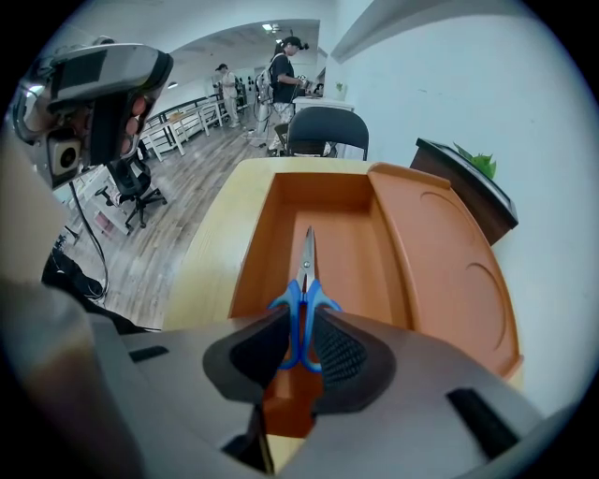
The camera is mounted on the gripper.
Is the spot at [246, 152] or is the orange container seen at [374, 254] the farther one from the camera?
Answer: The spot at [246, 152].
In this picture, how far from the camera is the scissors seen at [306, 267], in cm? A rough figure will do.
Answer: Roughly 14 centimeters from the viewpoint.
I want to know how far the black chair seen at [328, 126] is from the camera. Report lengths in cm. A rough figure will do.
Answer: Approximately 64 centimeters.
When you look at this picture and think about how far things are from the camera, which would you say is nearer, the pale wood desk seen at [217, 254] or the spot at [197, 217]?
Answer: The pale wood desk seen at [217, 254].
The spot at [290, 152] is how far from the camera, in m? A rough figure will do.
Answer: I'd say 0.79 meters.
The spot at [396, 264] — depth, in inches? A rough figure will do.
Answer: Depth: 5 inches.
